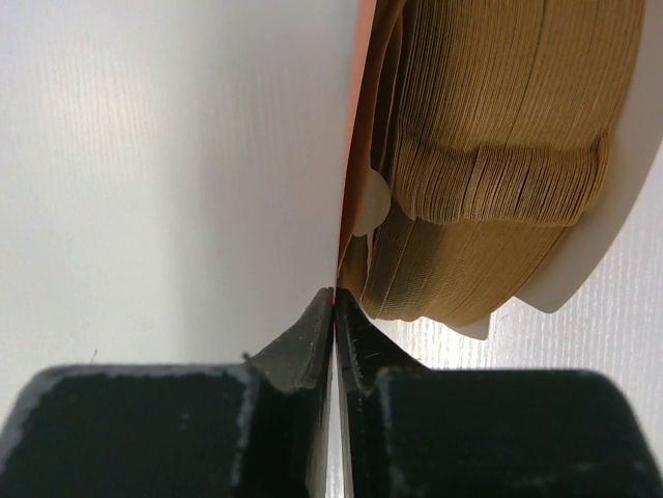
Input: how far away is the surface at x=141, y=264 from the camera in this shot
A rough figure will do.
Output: approx. 22 cm
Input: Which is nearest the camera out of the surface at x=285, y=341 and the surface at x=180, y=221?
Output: the surface at x=285, y=341
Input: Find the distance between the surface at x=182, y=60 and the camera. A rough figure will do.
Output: approx. 20 cm
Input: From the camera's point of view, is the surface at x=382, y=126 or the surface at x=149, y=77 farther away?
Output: the surface at x=149, y=77
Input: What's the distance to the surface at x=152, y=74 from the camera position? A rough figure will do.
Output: approx. 20 cm
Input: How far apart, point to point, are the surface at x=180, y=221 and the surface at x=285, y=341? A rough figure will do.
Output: approx. 14 cm
